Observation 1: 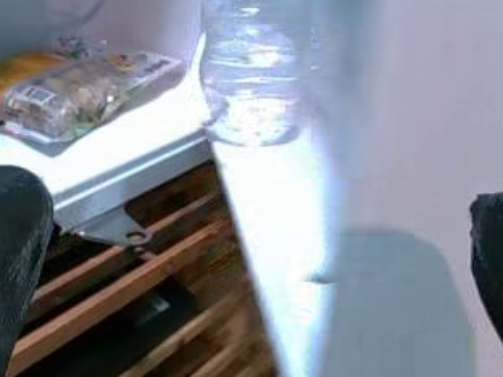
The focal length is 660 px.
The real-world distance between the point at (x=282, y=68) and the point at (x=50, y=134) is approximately 18.0 cm.
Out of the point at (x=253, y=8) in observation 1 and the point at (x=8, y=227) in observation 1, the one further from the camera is the point at (x=253, y=8) in observation 1.
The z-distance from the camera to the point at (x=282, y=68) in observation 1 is 42.2 cm.
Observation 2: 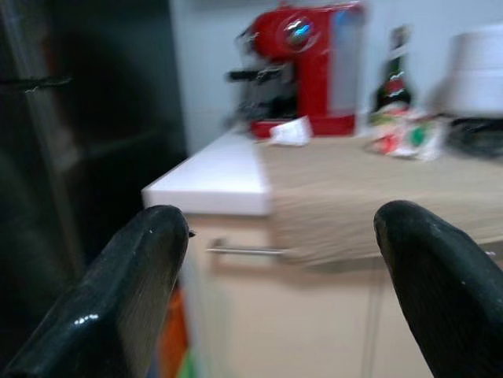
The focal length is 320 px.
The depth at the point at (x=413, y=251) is 7.8 cm.
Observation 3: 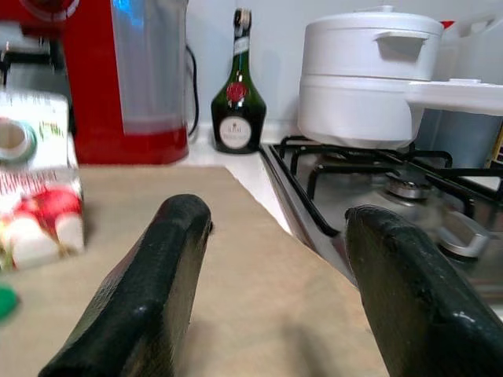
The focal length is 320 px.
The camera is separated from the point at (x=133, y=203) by 33.2 cm.
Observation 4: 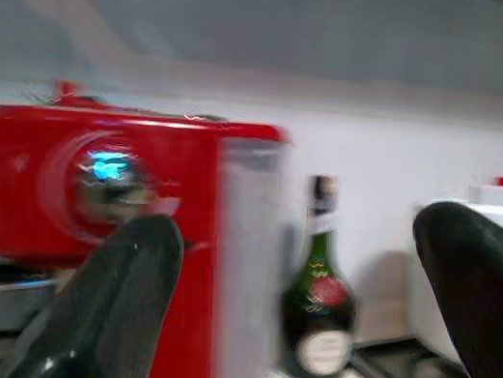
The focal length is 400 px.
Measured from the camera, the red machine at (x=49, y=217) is 25.8 cm away.
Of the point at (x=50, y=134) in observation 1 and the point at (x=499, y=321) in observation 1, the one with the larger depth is the point at (x=50, y=134) in observation 1.
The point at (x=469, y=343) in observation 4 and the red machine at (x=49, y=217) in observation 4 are 25.2 cm apart.
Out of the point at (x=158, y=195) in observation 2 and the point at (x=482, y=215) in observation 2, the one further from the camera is the point at (x=158, y=195) in observation 2.
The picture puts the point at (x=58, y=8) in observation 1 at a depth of 59.5 cm.
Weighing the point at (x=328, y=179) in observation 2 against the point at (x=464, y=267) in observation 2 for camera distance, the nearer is the point at (x=464, y=267) in observation 2.
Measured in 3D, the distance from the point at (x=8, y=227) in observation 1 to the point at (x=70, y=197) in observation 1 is 36.2 cm.
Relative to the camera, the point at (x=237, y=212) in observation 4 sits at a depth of 31.8 cm.
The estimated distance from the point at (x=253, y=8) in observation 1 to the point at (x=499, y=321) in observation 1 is 32.4 cm.
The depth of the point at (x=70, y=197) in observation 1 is 43.3 cm.
